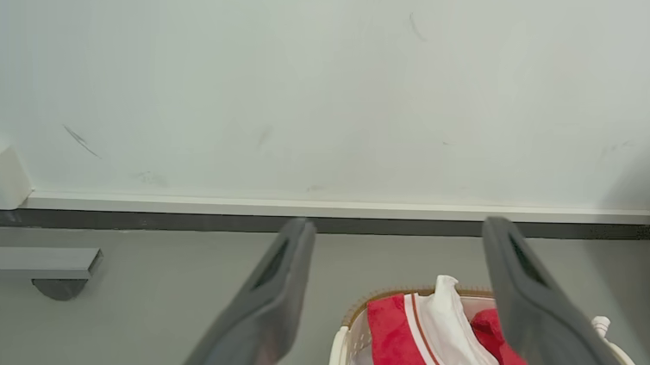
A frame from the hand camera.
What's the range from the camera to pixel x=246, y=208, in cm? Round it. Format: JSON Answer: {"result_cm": 73}
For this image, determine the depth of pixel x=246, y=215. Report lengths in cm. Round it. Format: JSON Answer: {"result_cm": 74}
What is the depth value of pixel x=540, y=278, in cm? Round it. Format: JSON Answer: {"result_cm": 8}
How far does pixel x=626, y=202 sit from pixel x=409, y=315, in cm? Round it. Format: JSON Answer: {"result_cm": 54}
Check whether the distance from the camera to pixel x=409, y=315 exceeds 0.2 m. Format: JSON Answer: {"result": true}
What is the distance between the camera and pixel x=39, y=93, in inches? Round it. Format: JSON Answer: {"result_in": 25}
